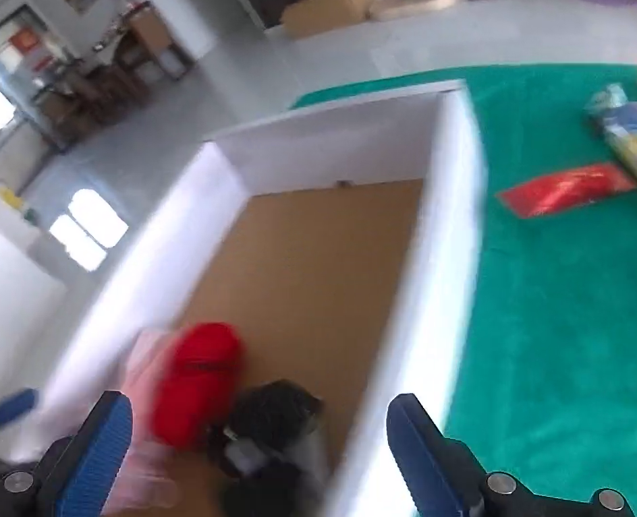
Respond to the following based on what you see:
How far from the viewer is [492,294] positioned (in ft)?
1.004

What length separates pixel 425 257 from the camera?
9.03 inches

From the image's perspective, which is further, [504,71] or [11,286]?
[11,286]

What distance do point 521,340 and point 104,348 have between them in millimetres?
368

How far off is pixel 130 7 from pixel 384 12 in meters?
2.821

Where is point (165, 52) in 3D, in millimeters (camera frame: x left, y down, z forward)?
(1452, -2115, 3632)

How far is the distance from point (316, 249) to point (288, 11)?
284.8cm

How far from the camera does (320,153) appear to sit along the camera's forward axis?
439mm

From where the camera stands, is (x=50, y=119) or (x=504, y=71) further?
(x=50, y=119)

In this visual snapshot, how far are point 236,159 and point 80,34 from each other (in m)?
5.151

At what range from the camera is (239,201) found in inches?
20.37

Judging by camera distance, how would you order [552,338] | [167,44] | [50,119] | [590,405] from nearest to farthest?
[590,405]
[552,338]
[167,44]
[50,119]

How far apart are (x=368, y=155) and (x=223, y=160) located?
0.184 metres

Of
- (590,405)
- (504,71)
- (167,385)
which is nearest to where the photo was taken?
(590,405)

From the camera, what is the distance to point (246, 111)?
7.775 ft

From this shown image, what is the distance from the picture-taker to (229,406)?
13.33 inches

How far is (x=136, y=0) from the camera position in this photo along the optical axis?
3.392m

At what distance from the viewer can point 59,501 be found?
0.058 meters

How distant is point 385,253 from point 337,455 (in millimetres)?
183

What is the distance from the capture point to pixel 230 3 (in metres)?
3.869

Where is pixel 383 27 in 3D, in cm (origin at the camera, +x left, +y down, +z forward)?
(-45.1, -144.1, 230.6)

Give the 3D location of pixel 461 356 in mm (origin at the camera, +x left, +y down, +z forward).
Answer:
(-105, 69, 286)

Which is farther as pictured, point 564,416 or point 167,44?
point 167,44
